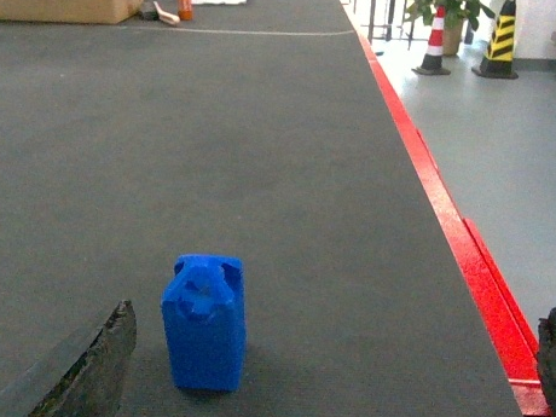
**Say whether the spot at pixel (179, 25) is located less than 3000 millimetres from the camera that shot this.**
Yes

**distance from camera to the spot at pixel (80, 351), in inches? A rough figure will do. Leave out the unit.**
3

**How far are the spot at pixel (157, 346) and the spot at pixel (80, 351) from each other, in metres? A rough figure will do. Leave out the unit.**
0.30

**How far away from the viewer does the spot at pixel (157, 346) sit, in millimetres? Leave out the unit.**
371

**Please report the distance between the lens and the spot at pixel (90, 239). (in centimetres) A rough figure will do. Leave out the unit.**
49

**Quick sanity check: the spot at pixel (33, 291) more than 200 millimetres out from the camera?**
Yes

